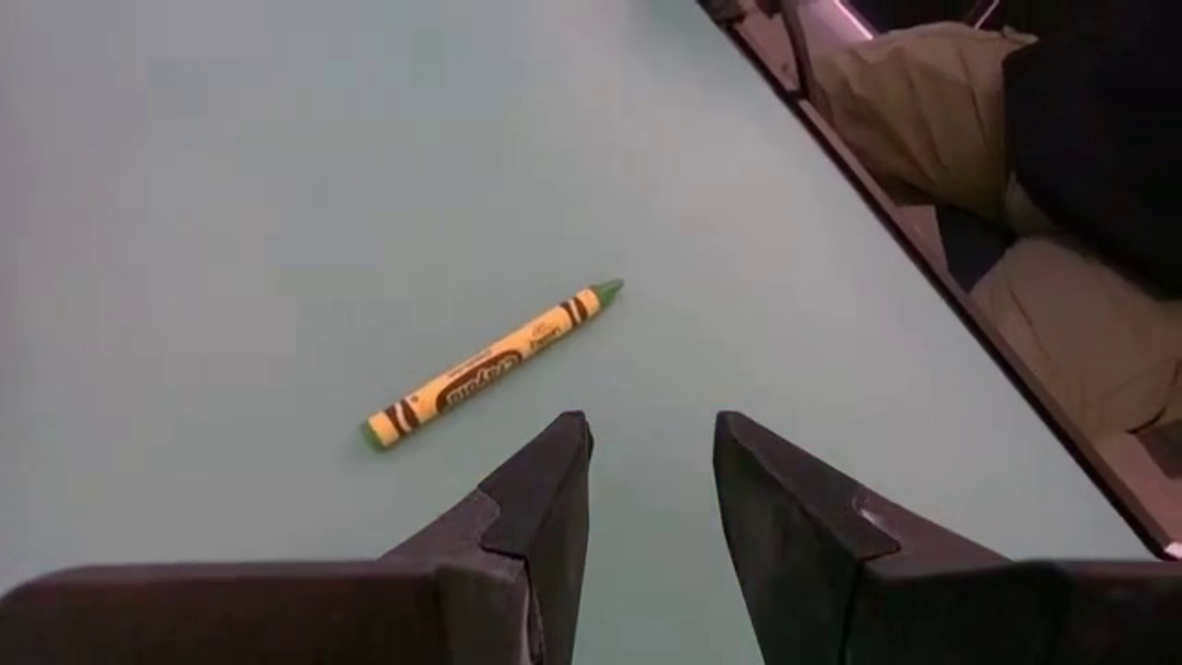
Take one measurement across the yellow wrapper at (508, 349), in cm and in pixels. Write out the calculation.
Actual size: about 9.6 cm
Endpoints: (368, 439), (617, 280)
Apparent size = sqrt((617 - 368)^2 + (439 - 280)^2) = 295 px
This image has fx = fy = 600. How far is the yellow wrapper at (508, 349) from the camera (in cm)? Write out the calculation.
Depth = focal length * actual size / apparent size = 600 * 9.6 / 295 = 19.5 cm
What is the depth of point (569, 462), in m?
0.083
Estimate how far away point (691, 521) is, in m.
0.180
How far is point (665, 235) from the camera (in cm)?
23.1
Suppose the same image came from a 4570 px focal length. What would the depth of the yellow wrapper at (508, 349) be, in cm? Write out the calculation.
Depth = focal length * actual size / apparent size = 4570 * 9.6 / 295 = 148.7 cm
